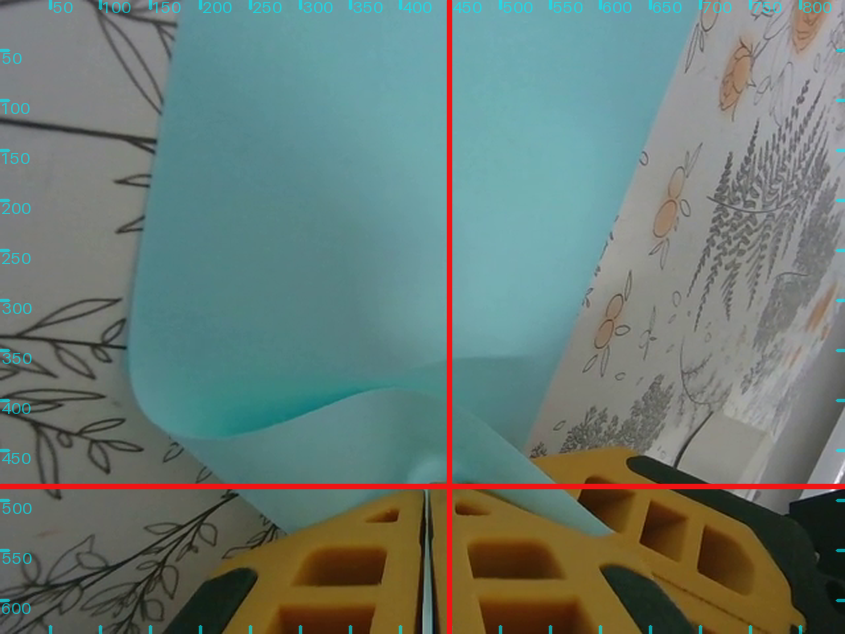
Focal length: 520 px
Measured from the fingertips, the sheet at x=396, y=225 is 0.05 m away.
